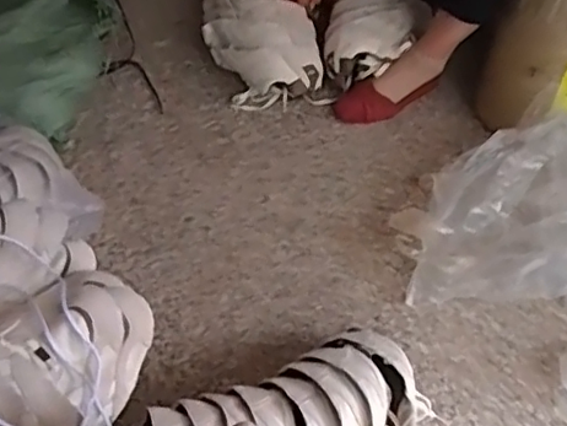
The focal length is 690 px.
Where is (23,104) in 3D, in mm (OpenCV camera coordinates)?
(-387, -161, 1023)

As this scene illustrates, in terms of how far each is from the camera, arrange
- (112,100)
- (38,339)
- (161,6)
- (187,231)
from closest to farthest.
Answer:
(38,339)
(187,231)
(112,100)
(161,6)

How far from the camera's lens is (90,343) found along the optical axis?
2.268 feet

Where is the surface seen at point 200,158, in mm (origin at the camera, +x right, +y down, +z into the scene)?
(-137, -89, 1139)

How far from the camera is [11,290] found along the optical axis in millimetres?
741

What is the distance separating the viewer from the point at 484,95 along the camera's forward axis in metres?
1.267

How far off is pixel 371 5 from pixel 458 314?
562 mm

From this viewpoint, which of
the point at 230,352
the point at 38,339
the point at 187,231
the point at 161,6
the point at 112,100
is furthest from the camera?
the point at 161,6

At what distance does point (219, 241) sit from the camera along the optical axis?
3.426 feet

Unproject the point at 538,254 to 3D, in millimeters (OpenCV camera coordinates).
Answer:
(357, 59, 982)

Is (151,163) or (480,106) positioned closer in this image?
(151,163)

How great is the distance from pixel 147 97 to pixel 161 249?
1.034 feet

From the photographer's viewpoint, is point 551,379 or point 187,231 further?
point 187,231

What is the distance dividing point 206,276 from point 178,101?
36.5 cm

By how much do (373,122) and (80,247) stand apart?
0.596 metres

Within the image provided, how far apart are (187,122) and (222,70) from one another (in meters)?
0.156

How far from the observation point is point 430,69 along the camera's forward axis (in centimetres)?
120.3

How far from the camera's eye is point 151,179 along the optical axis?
1.103 m

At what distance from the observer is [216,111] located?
121.5cm

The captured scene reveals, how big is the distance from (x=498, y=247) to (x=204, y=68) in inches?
24.08

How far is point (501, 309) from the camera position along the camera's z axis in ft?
3.278

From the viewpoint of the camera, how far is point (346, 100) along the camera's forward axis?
1.238 metres

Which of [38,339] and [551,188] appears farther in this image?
[551,188]
